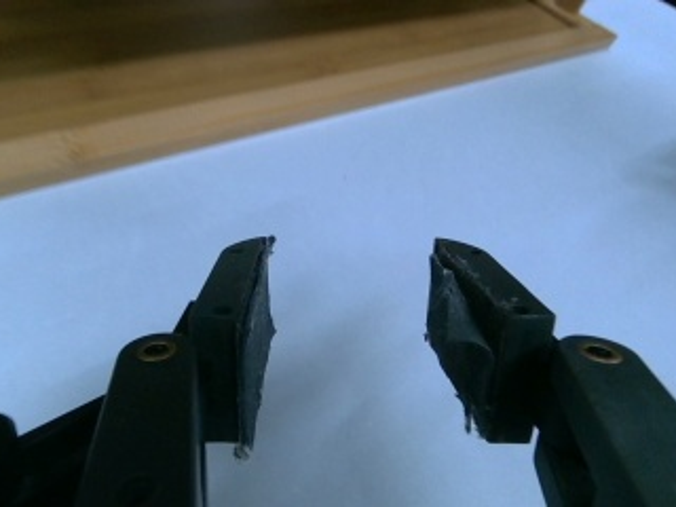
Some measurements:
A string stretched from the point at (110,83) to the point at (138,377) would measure 194 millimetres.
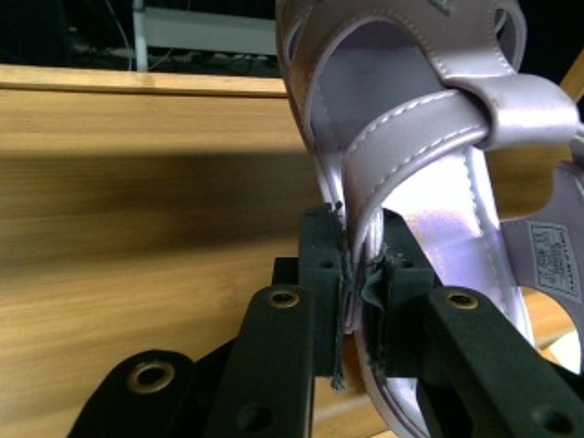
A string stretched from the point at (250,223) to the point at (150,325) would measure 66 millimetres.
